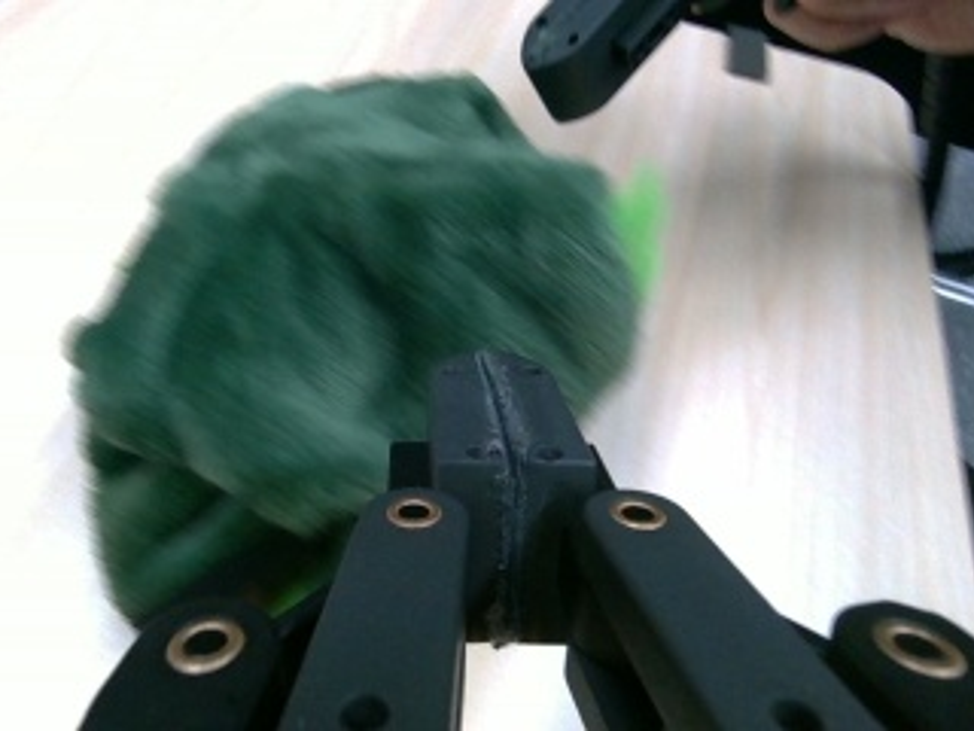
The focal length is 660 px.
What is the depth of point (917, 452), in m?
0.22
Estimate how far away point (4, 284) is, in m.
0.22
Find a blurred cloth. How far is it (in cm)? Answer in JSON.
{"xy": [360, 287], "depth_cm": 14.7}
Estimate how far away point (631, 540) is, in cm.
6.8
